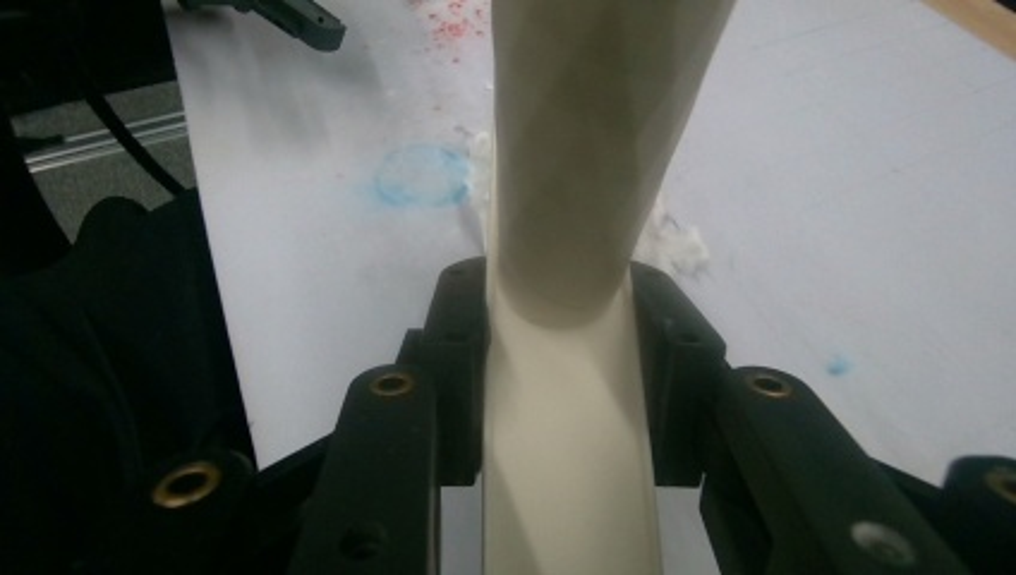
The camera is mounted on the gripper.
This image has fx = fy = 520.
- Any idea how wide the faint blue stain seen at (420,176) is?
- About 4.8 centimeters.
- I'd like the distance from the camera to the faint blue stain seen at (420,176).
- Close to 26.7 centimeters.
